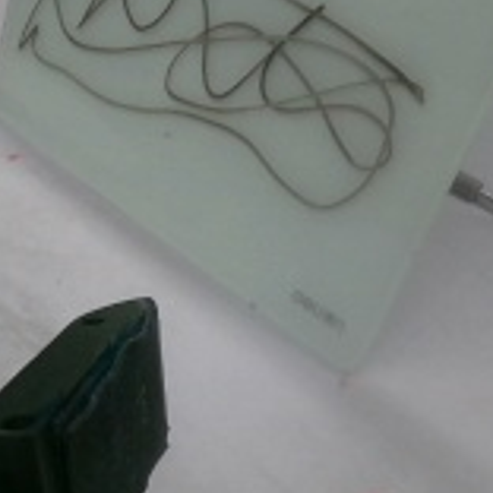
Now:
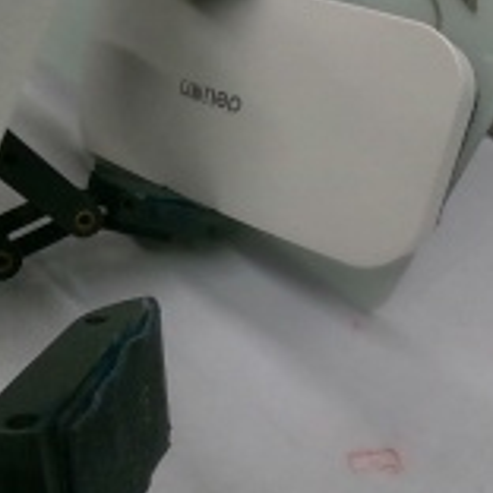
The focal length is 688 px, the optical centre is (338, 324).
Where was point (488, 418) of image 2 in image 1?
[468, 463]
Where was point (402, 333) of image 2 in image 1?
[386, 388]
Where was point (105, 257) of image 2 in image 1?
hidden
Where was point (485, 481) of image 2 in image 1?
out of view
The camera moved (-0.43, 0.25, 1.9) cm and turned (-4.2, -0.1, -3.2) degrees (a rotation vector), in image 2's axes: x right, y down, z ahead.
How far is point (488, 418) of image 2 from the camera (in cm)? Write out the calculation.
Match in image 1: (468, 463)
Lens distortion: small
Corrected for the turn = (468, 463) rotated by (4.2, 0.1, 3.2) degrees = (461, 418)
Shift in x = 461 - 488 = -27 px
Pixels from centre = 461 - 338 = 123 px
Depth = (focal length · move right - pixels from centre · move ahead) / shift = (688 · (-0.43) - 123 · 1.9) / (-27) = (-295.84 - 233.7) / (-27) = -529.54 / (-27) = 19.6 cm
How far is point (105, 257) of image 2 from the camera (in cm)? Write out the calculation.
Match in image 1: hidden, so can't triangulate
Depth ≈ 20.2 cm
